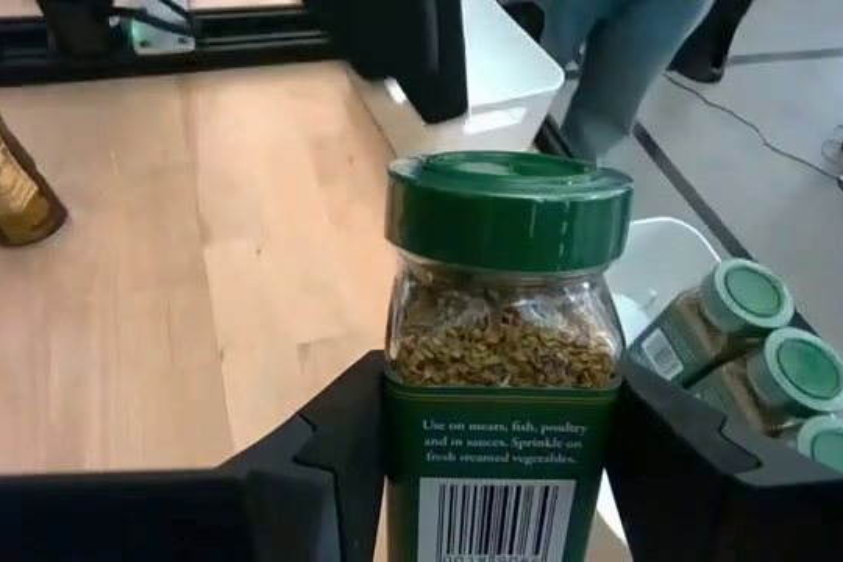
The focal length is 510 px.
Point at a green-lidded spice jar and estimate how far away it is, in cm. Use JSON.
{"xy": [506, 224], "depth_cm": 7.6}
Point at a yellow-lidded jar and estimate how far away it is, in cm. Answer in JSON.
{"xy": [0, 192], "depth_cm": 30.5}
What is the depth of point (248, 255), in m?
0.365
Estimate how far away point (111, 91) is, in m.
0.443
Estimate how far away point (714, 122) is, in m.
1.974
